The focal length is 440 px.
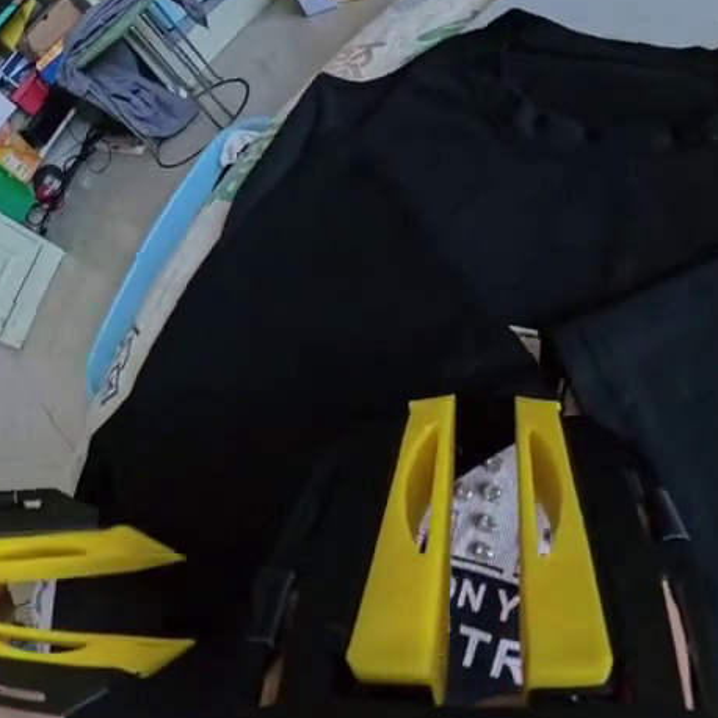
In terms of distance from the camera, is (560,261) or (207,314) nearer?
(560,261)

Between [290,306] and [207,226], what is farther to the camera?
[207,226]

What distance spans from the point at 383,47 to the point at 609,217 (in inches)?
18.21

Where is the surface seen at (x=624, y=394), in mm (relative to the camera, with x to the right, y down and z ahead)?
(167, 20, 247)

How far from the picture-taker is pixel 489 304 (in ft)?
1.04

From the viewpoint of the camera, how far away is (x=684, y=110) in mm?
304

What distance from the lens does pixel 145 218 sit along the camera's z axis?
2.20m

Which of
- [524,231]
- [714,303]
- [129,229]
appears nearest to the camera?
[714,303]

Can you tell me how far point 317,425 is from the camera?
344 mm

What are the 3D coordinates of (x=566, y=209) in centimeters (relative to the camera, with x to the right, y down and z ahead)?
(15.9, -12.5, 32.2)

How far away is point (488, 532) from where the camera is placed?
0.27m

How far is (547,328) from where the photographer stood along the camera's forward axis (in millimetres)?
277

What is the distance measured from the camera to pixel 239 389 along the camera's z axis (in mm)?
392

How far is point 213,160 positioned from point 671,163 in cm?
125.2

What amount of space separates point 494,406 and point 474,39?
0.44m

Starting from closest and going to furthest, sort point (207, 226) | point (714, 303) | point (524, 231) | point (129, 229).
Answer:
point (714, 303) < point (524, 231) < point (207, 226) < point (129, 229)

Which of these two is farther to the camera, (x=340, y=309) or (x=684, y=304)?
(x=340, y=309)

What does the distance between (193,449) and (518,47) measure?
1.714ft

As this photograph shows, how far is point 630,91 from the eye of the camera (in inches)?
13.18

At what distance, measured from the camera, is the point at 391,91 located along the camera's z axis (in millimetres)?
465

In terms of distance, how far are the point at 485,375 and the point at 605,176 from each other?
0.670ft

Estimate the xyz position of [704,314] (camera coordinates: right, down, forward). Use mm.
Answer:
(230, -38, 240)

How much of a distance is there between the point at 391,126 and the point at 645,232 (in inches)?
11.10
